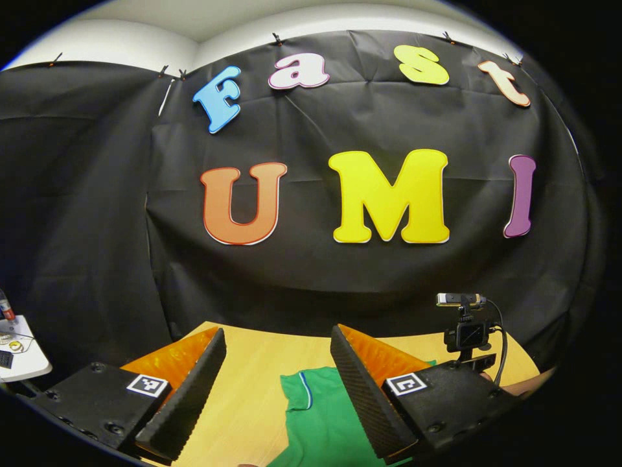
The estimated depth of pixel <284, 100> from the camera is 53.8 centimeters.
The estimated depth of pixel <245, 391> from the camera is 29.6 centimeters.
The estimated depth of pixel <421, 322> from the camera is 51.4 centimeters.
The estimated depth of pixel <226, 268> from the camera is 59.5 centimeters.
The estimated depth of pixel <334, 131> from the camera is 51.2 centimeters.
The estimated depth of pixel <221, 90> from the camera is 55.7 centimeters.
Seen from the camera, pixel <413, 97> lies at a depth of 42.7 centimeters.
